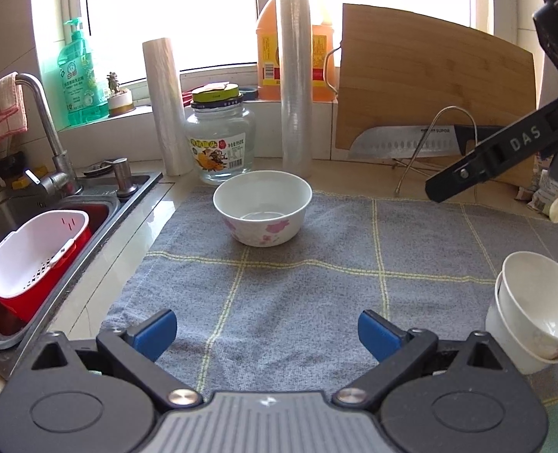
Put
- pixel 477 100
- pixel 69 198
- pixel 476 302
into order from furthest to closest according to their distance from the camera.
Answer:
1. pixel 69 198
2. pixel 477 100
3. pixel 476 302

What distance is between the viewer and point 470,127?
33.9 cm

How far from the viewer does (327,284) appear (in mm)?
267

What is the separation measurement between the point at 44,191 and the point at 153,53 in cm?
32.4

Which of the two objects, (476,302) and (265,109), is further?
(265,109)

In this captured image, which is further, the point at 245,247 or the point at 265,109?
the point at 265,109

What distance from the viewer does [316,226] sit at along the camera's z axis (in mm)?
338

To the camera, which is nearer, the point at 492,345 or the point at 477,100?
the point at 492,345

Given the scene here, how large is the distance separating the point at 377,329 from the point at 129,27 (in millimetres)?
795

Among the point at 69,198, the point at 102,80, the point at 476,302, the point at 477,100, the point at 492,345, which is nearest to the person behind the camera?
the point at 492,345

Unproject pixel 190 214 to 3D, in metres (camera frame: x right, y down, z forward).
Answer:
(-0.118, -0.017, 0.375)

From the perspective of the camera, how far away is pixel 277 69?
43.7 centimetres

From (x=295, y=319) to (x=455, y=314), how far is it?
15.9 centimetres

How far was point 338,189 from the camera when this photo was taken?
421mm

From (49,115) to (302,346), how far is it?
570 millimetres

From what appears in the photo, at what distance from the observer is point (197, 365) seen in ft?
0.658

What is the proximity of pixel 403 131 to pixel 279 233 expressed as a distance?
247 millimetres

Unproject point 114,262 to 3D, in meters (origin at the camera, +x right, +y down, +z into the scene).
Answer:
(-0.200, 0.042, 0.307)

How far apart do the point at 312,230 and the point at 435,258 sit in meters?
0.149

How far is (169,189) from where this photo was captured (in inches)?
17.64

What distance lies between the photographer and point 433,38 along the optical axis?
330 mm

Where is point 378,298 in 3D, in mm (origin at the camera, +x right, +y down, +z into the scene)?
(95, 67, 255)

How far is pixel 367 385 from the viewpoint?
0.059 m
